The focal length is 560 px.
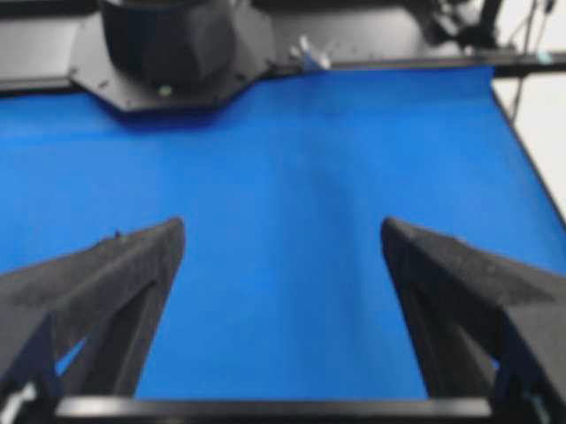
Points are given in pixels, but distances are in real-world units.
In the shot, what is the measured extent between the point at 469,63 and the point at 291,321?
13.21 inches

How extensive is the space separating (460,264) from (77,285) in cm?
7.5

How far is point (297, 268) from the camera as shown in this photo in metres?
0.424

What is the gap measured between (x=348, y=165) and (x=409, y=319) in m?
0.360

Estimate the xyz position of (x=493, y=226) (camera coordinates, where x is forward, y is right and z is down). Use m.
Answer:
(0.453, 0.178, 0.015)

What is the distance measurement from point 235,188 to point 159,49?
0.473 ft

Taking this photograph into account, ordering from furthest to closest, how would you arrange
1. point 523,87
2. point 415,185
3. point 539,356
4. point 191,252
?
point 523,87
point 415,185
point 191,252
point 539,356

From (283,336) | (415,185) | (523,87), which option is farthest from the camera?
(523,87)

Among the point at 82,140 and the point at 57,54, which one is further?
the point at 57,54

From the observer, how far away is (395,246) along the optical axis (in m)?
0.151

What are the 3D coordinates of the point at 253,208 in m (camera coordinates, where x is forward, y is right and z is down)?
(0.461, -0.016, 0.000)

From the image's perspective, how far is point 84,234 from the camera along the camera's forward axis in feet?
1.448

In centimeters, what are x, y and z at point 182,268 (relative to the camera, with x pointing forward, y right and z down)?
(42.2, -6.8, 4.6)

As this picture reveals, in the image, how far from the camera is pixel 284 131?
52.1cm

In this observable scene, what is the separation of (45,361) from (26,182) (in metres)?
0.425

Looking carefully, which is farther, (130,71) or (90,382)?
(130,71)

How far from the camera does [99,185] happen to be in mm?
474

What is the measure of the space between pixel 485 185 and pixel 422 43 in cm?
21.2

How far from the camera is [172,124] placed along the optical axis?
52.3 cm

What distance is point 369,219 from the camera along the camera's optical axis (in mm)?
456

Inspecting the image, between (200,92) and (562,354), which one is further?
(200,92)

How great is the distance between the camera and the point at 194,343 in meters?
0.384

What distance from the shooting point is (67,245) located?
435 mm
